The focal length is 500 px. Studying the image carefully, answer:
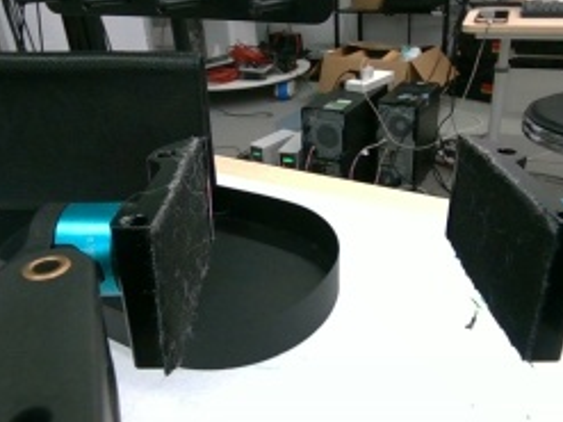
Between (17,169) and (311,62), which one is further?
(311,62)

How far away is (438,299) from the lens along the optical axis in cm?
31.8

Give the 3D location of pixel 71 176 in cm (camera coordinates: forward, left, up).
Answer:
(29.6, 12.4, 2.0)

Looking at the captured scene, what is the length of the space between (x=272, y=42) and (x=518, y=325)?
3.505 m

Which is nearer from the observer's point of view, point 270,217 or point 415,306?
point 415,306

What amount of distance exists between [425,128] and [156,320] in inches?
71.81

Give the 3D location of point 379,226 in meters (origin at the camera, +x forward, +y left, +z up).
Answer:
(0.407, -0.081, -0.013)

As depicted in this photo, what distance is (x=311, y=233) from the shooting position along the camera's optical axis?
1.230 feet

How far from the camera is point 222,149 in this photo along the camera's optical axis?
2.336m

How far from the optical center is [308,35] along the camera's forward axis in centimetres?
348.1

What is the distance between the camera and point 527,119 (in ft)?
3.224

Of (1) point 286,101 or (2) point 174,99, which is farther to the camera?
(1) point 286,101

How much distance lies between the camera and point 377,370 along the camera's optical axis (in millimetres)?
271

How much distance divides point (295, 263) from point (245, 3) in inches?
7.07

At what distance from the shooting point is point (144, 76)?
0.263 meters

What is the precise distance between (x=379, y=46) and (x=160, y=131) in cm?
277.2

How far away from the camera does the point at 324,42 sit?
343.6 centimetres
